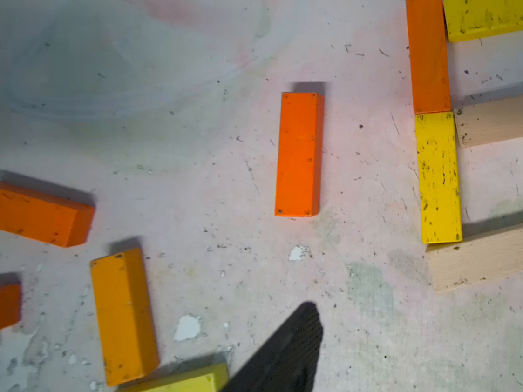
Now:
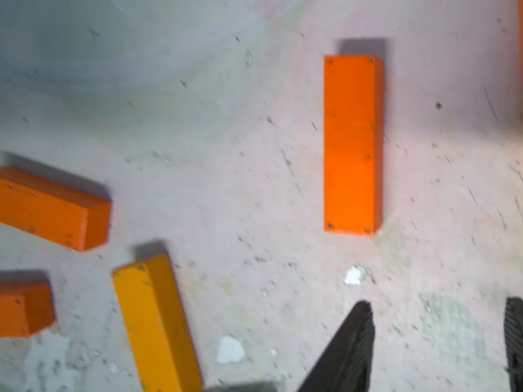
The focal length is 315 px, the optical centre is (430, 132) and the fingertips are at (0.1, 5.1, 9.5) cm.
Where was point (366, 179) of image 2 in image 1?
[307, 175]
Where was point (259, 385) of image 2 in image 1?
[210, 356]
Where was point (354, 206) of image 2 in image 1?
[298, 195]
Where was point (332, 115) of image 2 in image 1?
[285, 132]
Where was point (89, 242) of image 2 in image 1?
[72, 239]
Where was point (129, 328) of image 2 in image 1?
[99, 311]
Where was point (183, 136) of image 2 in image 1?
[166, 152]
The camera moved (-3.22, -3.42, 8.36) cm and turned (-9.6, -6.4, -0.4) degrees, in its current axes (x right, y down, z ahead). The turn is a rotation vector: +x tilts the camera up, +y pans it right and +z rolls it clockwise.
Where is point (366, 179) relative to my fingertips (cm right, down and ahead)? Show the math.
Same point in image 1: (307, 175)
Lens distortion: small
With the camera's turn undone = (307, 175) rotated by (9.6, 6.4, 0.4) degrees = (347, 121)
Shift in y = 121 - 179 = -58 px
Pixels from centre = 121 - 132 = -11 px
Depth = (focal length · move down - pixels from centre · move ahead) / shift = (315 · (-3.42) - (-11) · 8.36) / (-58) = (-1077.3 - (-91.96)) / (-58) = -985.34 / (-58) = 17.0 cm
Right of the camera = (x - centre x) · depth / focal length = (366 - 430) · 17.0 / 315 = -3.5 cm
Down from the camera = (y - centre y) · depth / focal length = (179 - 132) · 17.0 / 315 = 2.5 cm
From the fingertips = (right, down, depth) - fingertips = (-3.5, 2.5, 17.0) - (0.1, 5.1, 9.5) = (-3.6, -2.6, 7.5) cm
Is that point where the fingertips would close? no
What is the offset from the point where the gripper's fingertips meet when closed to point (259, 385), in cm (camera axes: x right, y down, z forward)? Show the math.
Same point in image 1: (210, 356)
Lens distortion: small
With the camera's turn undone = (210, 356) rotated by (9.6, 6.4, 0.4) degrees = (274, 272)
Shift in y = 272 - 385 = -113 px
Pixels from centre = 272 - 132 = 140 px
Depth = (focal length · move down - pixels from centre · move ahead) / shift = (315 · (-3.42) - 140 · 8.36) / (-113) = (-1077.3 - 1170.4) / (-113) = -2247.7 / (-113) = 19.9 cm
Right of the camera ≈ -10.9 cm
Down from the camera ≈ 14.9 cm
From the fingertips = (right, down, depth) - fingertips = (-10.9, 14.9, 19.9) - (0.1, 5.1, 9.5) = (-11.0, 9.8, 10.4) cm
Is that point where the fingertips would close? no
